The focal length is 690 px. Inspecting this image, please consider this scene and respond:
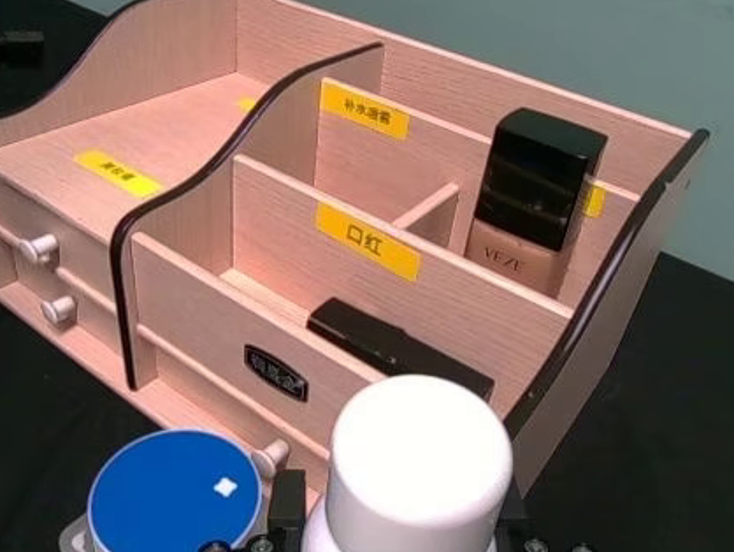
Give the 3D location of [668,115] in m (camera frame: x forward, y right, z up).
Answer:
(0.451, 0.197, 0.105)

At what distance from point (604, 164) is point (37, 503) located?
282mm

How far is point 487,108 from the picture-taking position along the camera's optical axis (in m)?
0.34

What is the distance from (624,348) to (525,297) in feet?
0.58

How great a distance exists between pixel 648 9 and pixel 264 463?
36.0 centimetres

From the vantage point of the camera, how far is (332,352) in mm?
228

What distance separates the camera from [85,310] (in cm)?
33.0

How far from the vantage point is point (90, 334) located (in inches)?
13.35

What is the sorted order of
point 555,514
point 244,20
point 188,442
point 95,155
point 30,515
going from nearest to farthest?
point 188,442 → point 30,515 → point 555,514 → point 95,155 → point 244,20

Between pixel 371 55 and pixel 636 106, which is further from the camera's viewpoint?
pixel 636 106

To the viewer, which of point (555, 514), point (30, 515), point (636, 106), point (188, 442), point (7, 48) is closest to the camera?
point (188, 442)

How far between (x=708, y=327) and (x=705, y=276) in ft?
0.19

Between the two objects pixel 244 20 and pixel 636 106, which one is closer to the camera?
pixel 244 20

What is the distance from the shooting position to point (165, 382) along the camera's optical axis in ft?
1.05

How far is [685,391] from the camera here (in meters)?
0.36

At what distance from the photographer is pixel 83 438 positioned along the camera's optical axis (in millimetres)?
297

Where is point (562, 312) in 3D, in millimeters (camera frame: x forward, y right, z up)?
(235, 66, -12)

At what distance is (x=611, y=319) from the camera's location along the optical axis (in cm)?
27.6

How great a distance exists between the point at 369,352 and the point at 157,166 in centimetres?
14.4

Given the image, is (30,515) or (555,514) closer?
(30,515)

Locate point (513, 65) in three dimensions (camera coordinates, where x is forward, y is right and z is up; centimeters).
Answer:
(50.0, 10.6, 15.2)

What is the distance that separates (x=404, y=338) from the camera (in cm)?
27.5

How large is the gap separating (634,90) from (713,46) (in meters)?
0.05
